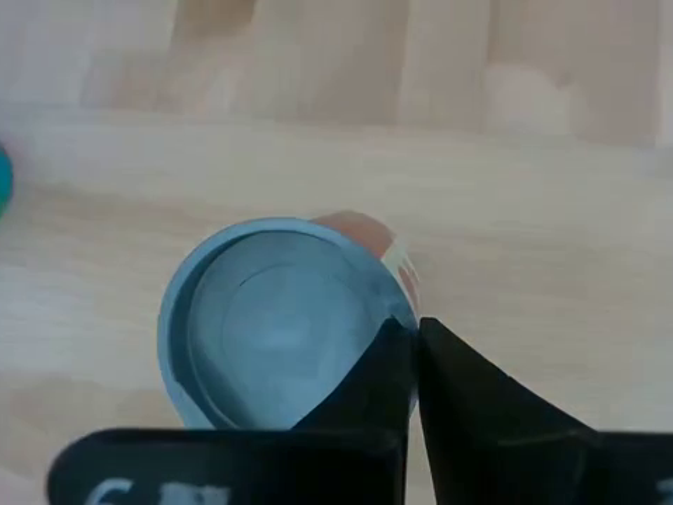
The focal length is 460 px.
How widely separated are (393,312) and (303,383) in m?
0.03

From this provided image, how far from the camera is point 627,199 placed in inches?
7.07

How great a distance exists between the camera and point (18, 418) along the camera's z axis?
0.19 meters

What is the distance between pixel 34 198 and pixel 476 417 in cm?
22.6

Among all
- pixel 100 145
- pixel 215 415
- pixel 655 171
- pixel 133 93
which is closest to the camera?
pixel 215 415

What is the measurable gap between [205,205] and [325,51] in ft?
0.40

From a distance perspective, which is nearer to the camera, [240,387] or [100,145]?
[240,387]

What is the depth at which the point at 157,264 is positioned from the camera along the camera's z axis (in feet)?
0.66

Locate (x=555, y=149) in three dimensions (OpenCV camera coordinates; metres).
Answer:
(0.094, -0.044, 0.188)

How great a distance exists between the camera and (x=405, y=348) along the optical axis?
87mm

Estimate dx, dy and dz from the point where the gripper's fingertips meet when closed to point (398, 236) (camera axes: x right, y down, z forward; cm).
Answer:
(0.9, -2.7, 8.1)

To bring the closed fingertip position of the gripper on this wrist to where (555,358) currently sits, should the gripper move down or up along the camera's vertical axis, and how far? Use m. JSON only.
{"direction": "down", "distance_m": 0.021}

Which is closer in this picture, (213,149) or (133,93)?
(213,149)

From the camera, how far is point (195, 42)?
0.897 ft

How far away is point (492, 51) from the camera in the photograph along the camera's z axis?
9.79 inches

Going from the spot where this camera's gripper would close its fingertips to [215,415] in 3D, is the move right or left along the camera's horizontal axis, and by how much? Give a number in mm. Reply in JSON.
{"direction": "left", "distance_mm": 48}

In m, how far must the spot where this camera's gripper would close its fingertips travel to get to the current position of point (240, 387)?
0.05

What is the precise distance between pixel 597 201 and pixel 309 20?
0.19m

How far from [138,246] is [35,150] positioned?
7.3cm

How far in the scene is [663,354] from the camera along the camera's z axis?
0.17 meters

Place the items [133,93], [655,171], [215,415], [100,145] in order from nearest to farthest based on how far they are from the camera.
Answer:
[215,415], [655,171], [100,145], [133,93]

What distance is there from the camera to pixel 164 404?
0.19 meters

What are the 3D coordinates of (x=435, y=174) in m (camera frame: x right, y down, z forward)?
(0.043, -0.033, 0.193)

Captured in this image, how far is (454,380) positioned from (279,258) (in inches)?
2.38

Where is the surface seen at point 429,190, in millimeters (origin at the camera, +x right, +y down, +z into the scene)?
(40, -27, 192)

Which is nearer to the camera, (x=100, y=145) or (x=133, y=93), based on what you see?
(x=100, y=145)

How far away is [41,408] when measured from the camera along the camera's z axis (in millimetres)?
194
